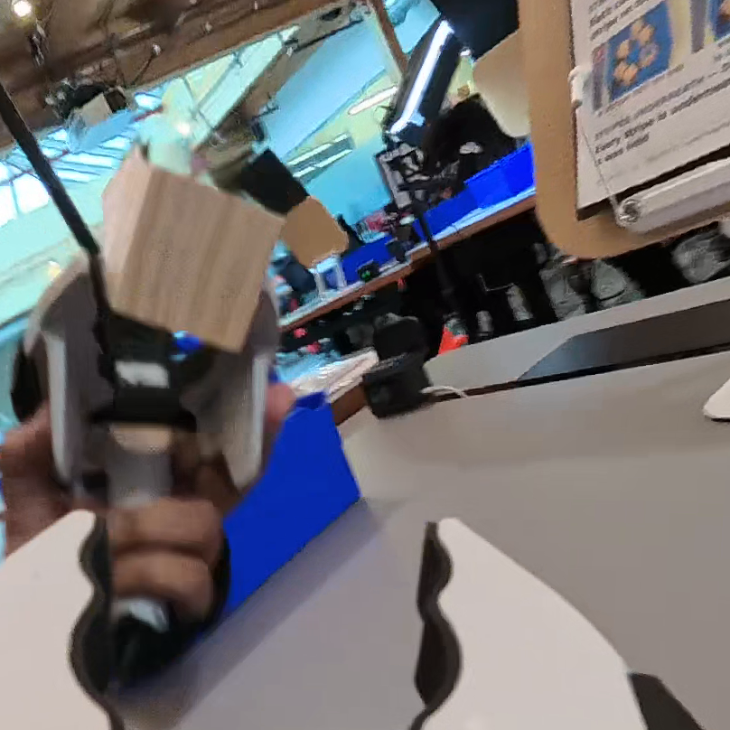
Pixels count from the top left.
Depth-wise, the spot at x=106, y=661 or the spot at x=575, y=345: which comes first?
the spot at x=106, y=661
which one is more distant the spot at x=665, y=329 or the spot at x=341, y=560
the spot at x=665, y=329
How far does the camera sit from the spot at x=82, y=390?
around 10 inches
Work out which of the spot at x=77, y=619 and the spot at x=332, y=227 is closer to the camera.
the spot at x=77, y=619
dist the spot at x=575, y=345 to the spot at x=332, y=227?
around 92 inches
Based on this photo, what's the distance between the spot at x=82, y=390 and the spot at x=106, y=661?
around 6 inches
